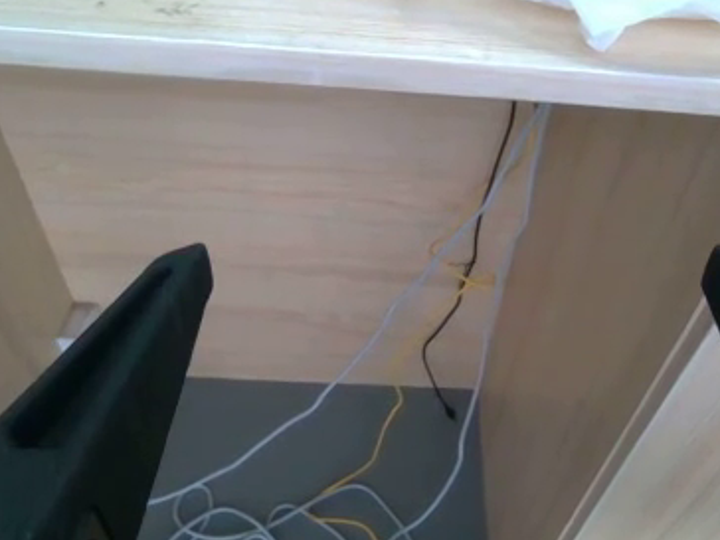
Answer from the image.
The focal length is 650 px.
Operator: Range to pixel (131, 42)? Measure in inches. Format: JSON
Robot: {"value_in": 11.4}
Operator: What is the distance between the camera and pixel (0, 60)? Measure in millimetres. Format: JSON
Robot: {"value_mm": 299}
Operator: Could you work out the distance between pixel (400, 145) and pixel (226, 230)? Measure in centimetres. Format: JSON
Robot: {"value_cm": 31.8}
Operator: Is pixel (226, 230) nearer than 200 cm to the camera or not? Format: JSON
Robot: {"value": true}
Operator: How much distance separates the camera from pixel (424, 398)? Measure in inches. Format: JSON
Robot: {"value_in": 50.7}
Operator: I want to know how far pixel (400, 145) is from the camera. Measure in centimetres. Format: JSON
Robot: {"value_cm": 92.1}
